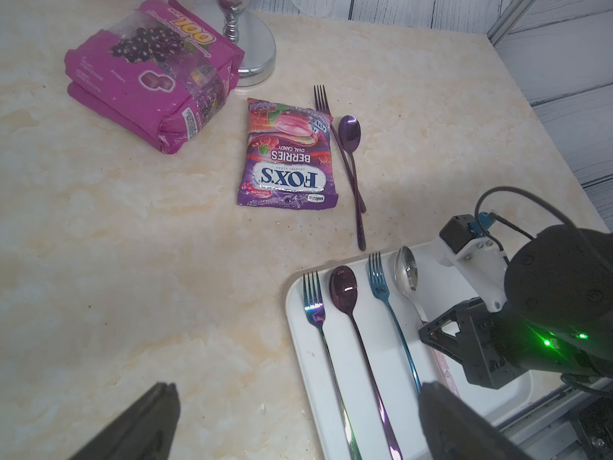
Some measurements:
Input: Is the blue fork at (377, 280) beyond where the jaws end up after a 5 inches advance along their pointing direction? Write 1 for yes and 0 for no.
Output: 1
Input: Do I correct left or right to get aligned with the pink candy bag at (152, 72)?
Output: It's left for the pink candy bag at (152, 72).
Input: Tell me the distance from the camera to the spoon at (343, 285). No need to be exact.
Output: Estimated at 12 inches.
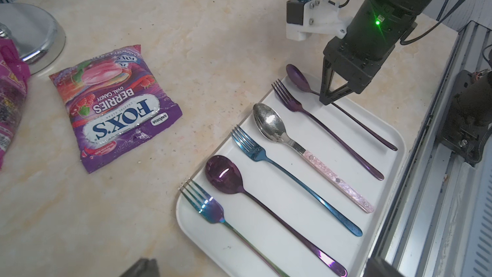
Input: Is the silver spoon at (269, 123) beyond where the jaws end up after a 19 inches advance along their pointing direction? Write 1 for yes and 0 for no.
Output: 0
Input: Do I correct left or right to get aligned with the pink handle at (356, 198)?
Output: It's right for the pink handle at (356, 198).
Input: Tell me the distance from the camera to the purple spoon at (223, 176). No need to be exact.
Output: Estimated at 10 inches.
